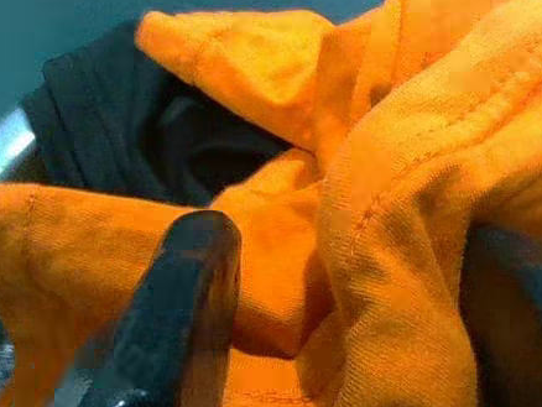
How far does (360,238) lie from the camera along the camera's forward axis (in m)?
0.078

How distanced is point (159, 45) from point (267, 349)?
0.332 ft

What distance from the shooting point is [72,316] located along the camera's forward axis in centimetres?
10.7

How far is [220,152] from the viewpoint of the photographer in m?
0.165

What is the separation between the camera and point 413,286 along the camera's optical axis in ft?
0.249

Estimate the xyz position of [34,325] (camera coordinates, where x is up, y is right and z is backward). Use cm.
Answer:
(-2.6, -5.0, -11.1)

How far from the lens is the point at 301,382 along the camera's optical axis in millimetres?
99

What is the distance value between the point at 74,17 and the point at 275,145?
0.296ft

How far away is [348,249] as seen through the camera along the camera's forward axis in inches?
3.12

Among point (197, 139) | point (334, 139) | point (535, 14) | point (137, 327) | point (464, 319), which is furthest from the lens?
point (197, 139)

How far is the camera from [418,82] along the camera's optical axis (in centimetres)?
9.4

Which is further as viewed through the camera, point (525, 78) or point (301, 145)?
point (301, 145)

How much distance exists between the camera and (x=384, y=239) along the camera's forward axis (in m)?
0.077

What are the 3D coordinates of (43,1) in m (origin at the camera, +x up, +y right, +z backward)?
(0.070, -0.078, -0.181)

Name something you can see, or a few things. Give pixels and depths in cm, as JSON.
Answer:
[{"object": "black garment", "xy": [103, 124], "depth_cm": 17.8}]

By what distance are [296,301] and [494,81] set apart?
5.9 centimetres

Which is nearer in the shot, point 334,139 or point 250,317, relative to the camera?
point 250,317

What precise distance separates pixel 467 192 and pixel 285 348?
49 mm
